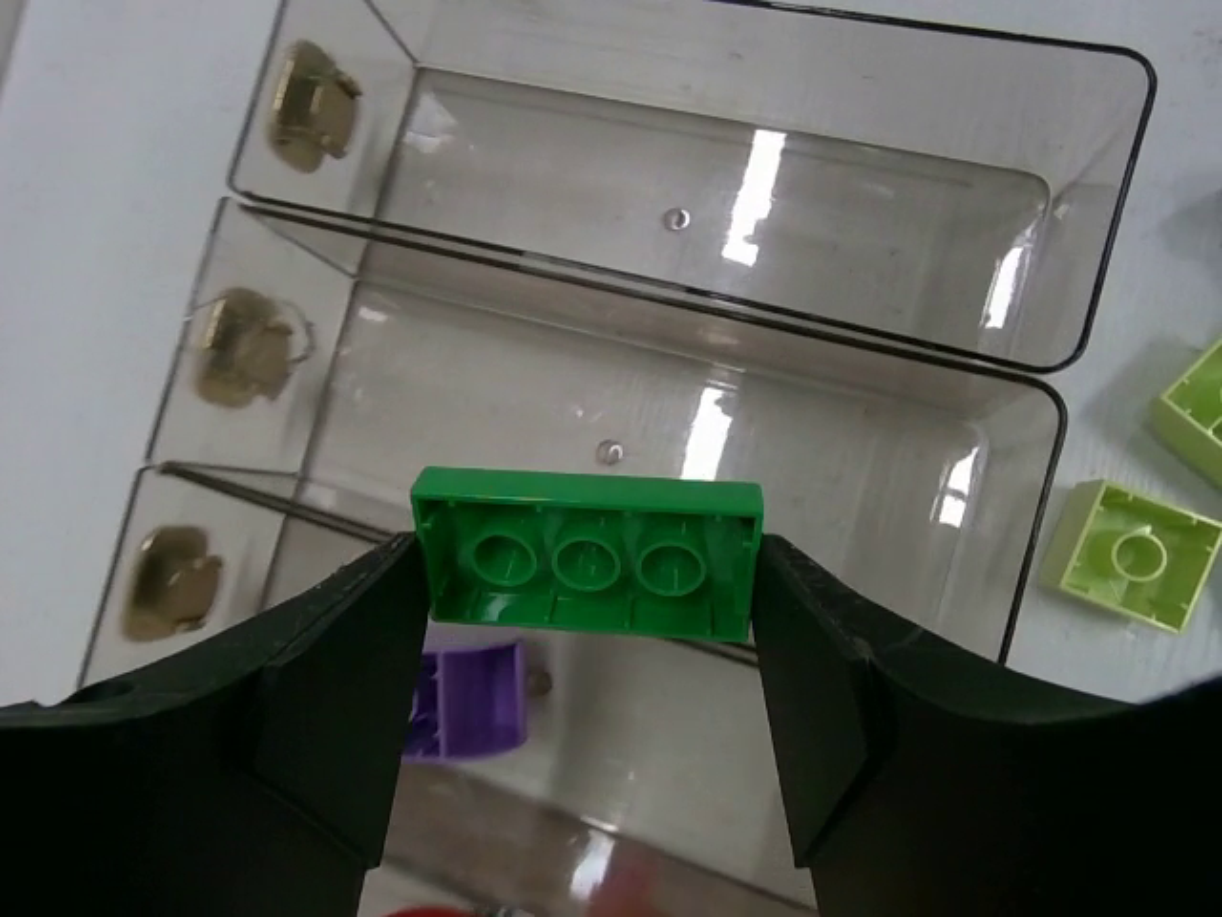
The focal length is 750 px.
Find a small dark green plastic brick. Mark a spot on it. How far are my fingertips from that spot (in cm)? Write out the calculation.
Where the fingertips would meet: pixel (587, 550), depth: about 14.9 cm
Small dark green plastic brick: pixel (527, 549), depth: about 13.6 cm
Forward = object depth - fingertip depth = 13.6 - 14.9 = -1.3 cm
Right of the fingertips: about -1.0 cm
Down from the fingertips: about -0.2 cm
Straight-line distance = sqrt(forward^2 + right^2 + down^2) = sqrt((-1.3)^2 + (-1.0)^2 + (-0.2)^2) = 1.7 cm
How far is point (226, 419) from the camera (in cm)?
23.0
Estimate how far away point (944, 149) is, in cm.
23.2
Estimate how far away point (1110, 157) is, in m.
0.223
